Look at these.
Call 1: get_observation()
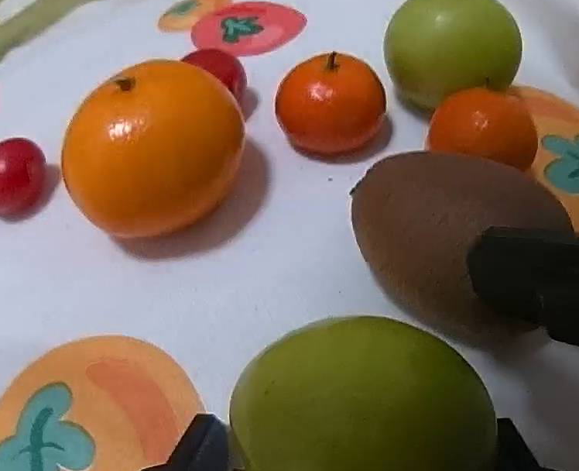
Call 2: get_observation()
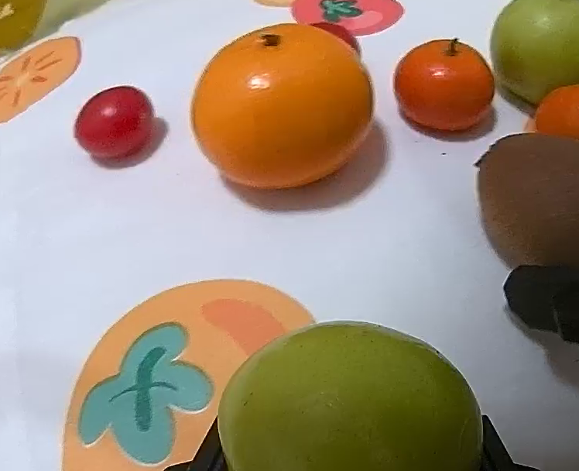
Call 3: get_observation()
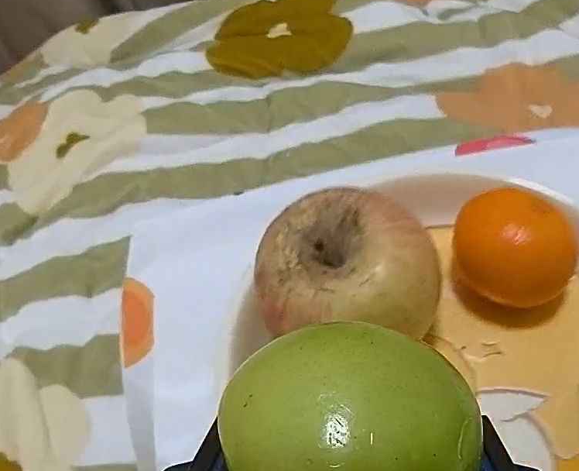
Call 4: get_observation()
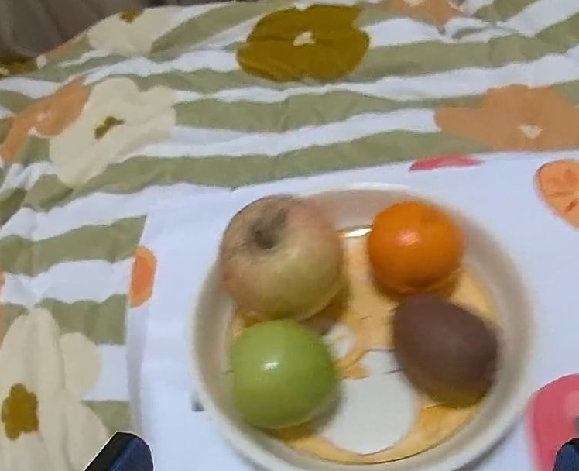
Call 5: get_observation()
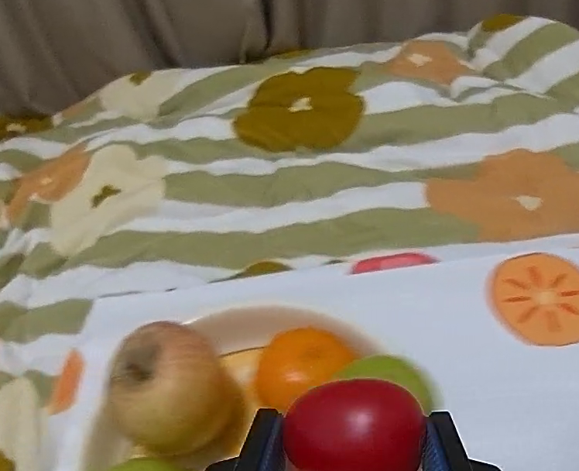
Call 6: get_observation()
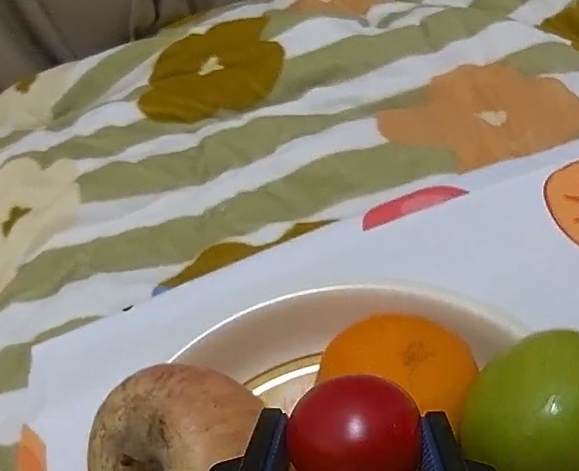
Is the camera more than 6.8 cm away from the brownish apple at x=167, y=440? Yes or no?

yes

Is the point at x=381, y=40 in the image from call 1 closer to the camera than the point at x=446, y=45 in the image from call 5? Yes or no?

yes

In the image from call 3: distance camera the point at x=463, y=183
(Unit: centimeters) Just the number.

22.9

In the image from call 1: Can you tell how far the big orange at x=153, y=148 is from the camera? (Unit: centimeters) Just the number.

13.0

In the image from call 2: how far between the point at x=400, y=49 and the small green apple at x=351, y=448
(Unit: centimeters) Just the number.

19.6

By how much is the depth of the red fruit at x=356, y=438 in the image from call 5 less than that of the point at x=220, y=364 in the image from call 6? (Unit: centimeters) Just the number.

9.3

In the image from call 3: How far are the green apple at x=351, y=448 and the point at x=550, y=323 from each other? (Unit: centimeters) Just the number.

16.4

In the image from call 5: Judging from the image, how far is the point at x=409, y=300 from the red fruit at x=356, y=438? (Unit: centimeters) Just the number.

22.4

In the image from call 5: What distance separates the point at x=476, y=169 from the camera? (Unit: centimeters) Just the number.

69.4

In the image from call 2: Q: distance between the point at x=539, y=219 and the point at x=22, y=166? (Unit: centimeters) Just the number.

21.8

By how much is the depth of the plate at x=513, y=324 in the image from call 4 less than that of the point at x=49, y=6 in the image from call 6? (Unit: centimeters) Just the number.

65.7

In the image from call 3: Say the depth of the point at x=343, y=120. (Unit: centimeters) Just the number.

64.1

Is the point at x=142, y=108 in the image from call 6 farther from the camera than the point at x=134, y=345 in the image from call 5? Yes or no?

yes

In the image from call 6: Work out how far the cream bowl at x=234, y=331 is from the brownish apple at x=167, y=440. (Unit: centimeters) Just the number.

7.1

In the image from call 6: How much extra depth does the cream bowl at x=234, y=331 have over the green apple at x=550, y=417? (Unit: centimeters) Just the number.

9.3

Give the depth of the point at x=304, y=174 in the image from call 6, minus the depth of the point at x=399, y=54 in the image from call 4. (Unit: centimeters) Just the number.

-22.3

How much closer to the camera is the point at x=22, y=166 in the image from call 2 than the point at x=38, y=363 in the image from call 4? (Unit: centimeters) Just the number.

32.7

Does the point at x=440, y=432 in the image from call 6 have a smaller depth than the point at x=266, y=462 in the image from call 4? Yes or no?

yes

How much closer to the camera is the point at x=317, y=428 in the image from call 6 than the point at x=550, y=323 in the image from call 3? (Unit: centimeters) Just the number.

9.2

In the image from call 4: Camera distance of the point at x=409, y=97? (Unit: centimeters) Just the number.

75.3

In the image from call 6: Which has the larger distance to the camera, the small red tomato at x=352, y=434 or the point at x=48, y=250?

point at x=48, y=250

